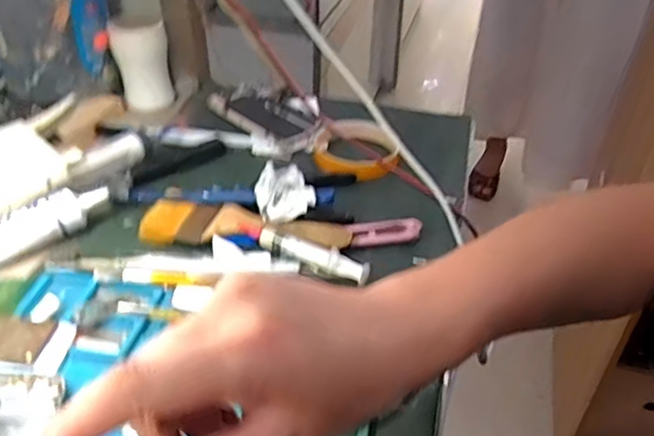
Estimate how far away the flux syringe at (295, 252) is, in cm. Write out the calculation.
Edges: (240, 228), (367, 281)
Physical size ≈ 10.4 cm
Size in pixels = √((367 - 240)² + (281 - 228)²) = 138 px
Focal length ≈ 610 px
Distance = focal length · physical size / size in pixels = 610 · 10.4 / 138 = 46.0 cm
